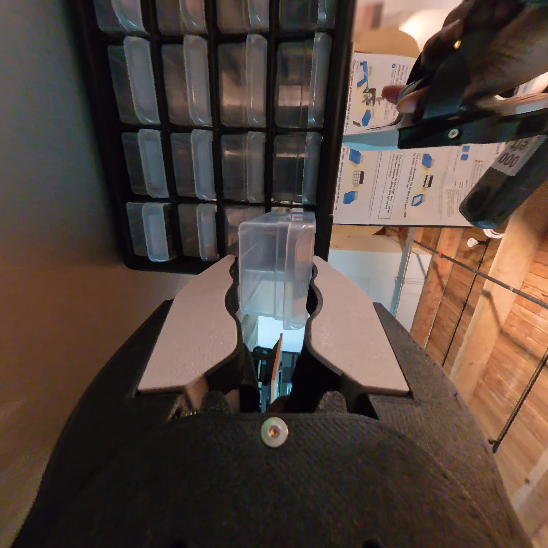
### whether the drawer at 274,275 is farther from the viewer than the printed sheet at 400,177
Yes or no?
No

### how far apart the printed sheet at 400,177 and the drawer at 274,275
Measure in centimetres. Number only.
46.8

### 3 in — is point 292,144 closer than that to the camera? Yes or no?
No

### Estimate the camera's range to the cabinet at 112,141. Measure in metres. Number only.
0.201

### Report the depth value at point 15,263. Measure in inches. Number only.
6.1

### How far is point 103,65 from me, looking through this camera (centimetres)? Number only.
18.5

